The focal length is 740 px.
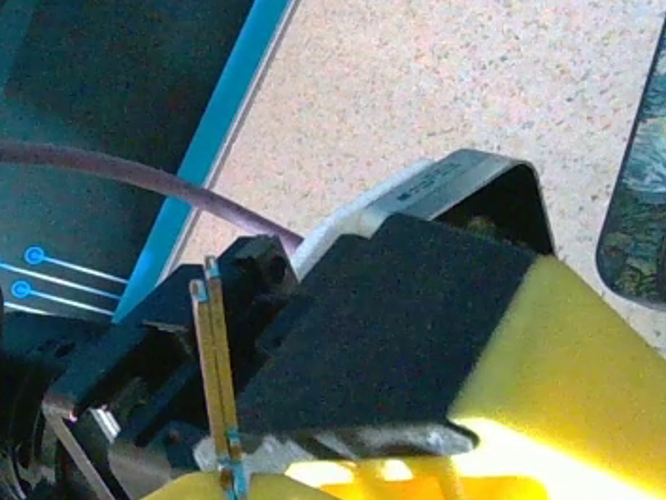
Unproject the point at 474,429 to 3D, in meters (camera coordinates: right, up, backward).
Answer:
(0.016, -0.021, -0.091)

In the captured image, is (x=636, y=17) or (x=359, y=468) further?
(x=636, y=17)

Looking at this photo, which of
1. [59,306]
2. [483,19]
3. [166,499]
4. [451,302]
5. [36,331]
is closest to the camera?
[166,499]

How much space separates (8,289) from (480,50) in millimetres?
481

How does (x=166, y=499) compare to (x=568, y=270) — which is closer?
(x=166, y=499)

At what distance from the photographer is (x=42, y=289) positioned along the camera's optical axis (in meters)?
0.68

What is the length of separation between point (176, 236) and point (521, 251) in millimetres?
585

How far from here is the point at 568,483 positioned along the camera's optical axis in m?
0.09

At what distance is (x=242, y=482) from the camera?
86mm

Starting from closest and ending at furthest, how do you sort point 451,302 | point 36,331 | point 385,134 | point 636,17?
point 451,302 < point 36,331 < point 636,17 < point 385,134

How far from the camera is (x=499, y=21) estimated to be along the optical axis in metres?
0.40

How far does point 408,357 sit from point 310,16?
498mm

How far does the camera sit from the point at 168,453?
0.362 feet

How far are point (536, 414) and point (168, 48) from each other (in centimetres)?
61.6

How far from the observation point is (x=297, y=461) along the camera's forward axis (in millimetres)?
100

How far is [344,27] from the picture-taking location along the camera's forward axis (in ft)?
1.71

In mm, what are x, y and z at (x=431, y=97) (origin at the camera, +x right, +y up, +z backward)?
(54, 86, -427)

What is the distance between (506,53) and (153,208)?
41.0cm

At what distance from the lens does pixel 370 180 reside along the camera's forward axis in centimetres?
44.7

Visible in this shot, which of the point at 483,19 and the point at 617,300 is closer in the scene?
the point at 617,300

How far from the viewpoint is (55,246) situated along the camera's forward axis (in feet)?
2.19

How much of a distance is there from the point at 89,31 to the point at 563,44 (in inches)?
16.13

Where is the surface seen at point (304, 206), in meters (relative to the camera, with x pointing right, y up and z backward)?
(-0.020, 0.029, -0.494)
